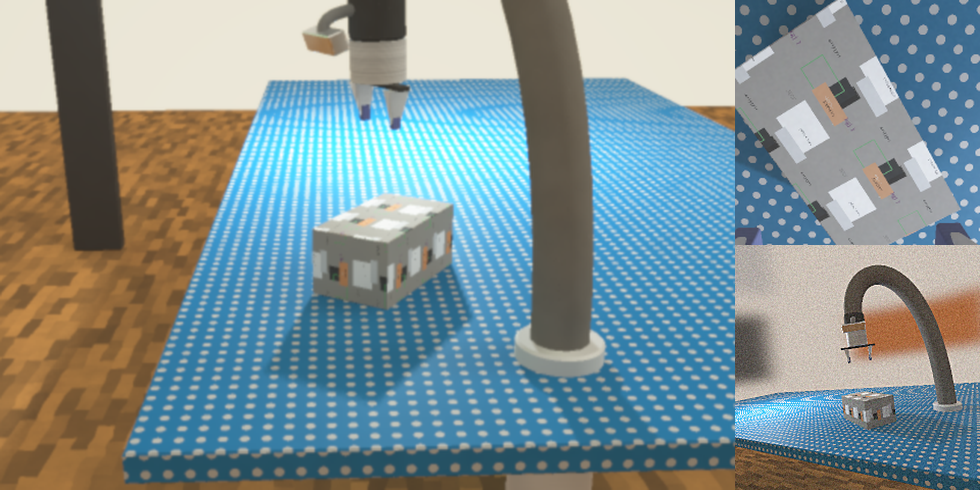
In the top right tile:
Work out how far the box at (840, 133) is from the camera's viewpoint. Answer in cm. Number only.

20.8

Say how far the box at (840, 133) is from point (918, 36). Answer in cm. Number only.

12.5

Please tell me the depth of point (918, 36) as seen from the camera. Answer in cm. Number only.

27.3

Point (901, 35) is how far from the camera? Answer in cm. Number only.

27.2

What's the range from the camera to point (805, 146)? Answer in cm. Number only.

21.0

